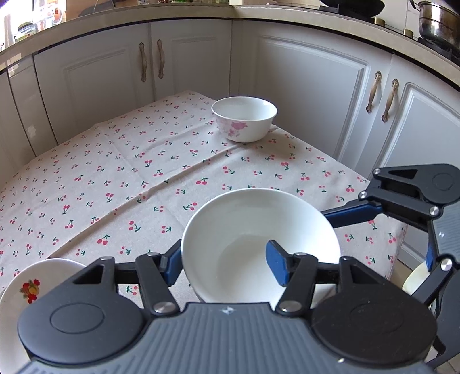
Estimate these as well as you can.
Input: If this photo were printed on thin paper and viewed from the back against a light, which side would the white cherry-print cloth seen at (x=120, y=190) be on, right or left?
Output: right
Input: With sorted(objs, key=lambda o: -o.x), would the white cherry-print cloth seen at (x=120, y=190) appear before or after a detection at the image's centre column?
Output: after
